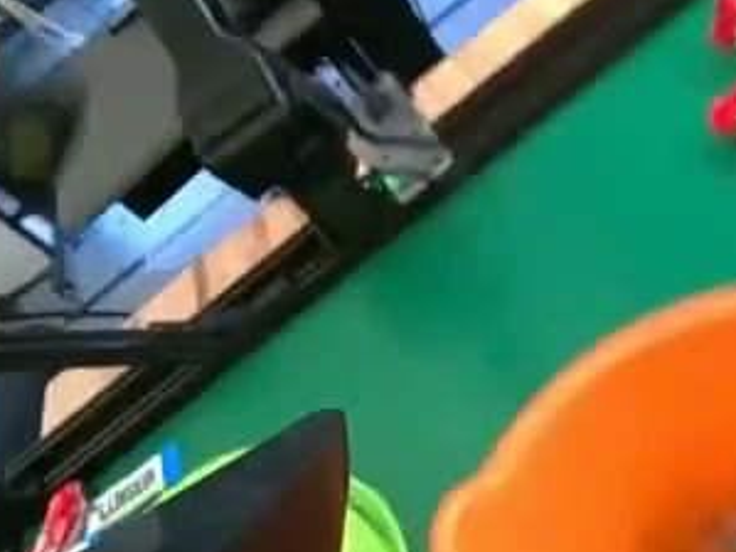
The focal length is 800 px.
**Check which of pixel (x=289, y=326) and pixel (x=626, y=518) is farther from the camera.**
pixel (x=289, y=326)

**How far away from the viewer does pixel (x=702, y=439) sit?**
238 mm

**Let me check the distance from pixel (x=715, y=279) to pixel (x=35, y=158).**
307 mm

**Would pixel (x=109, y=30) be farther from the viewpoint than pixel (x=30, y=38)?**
no

